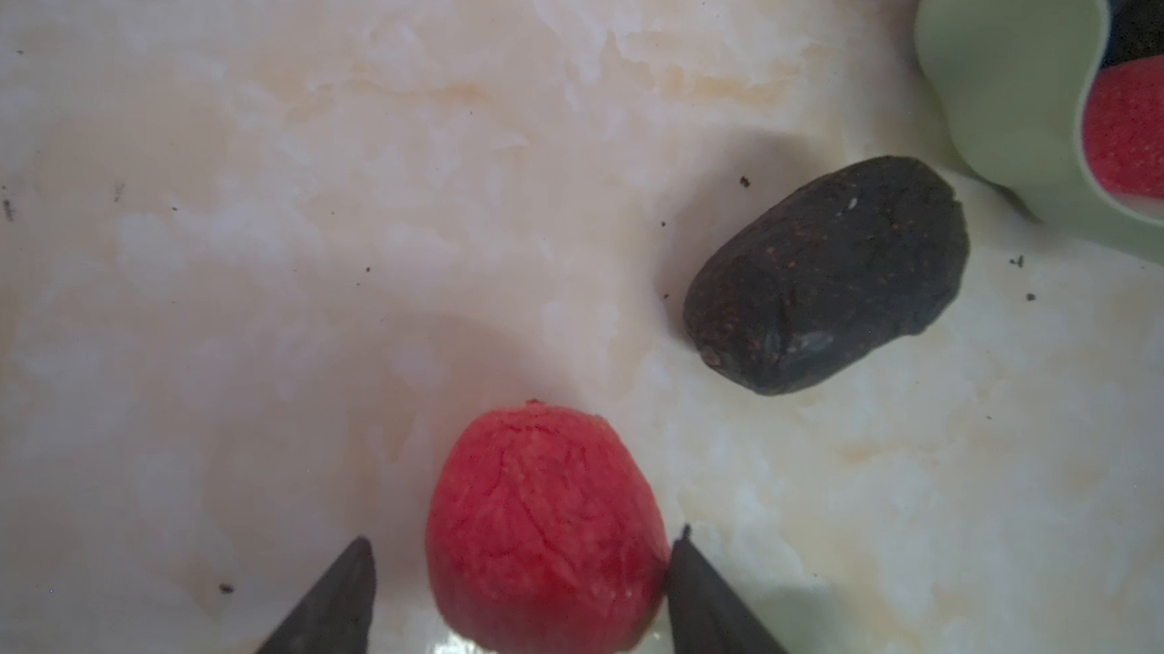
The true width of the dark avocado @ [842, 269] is 2 in.
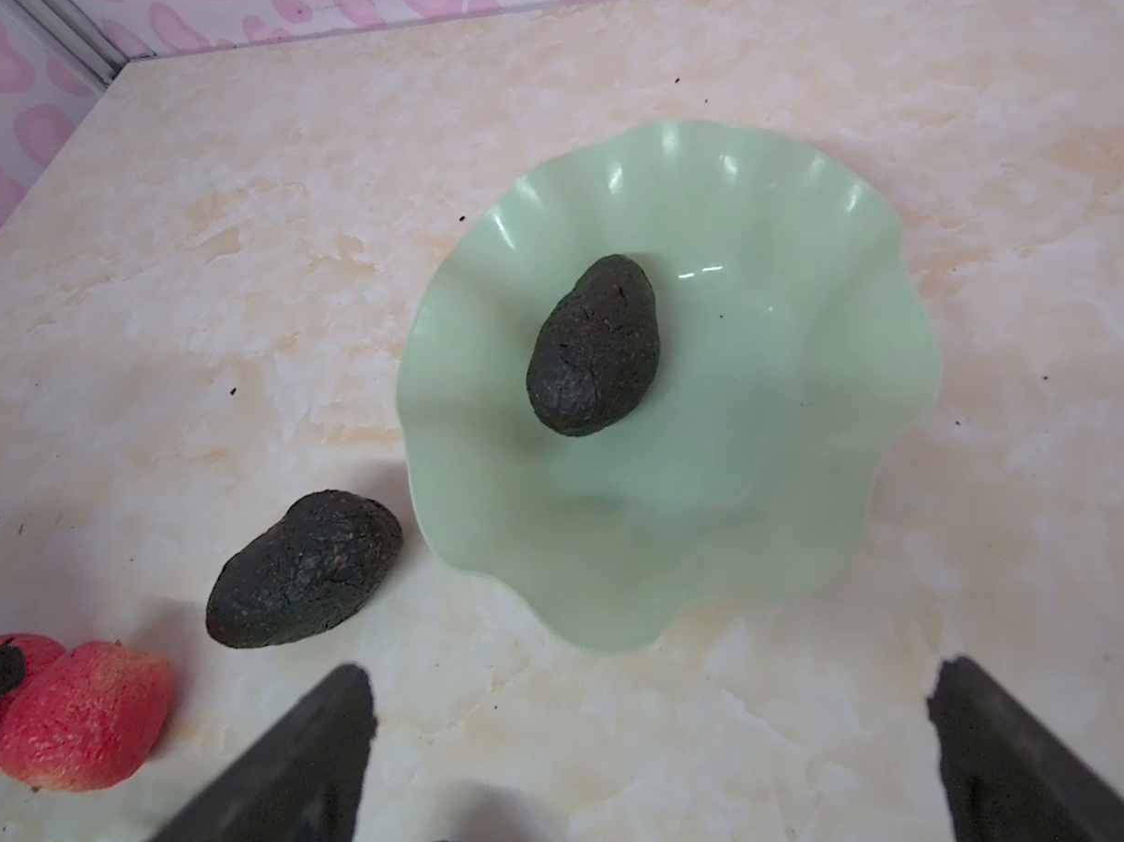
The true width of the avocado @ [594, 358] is 2 in.
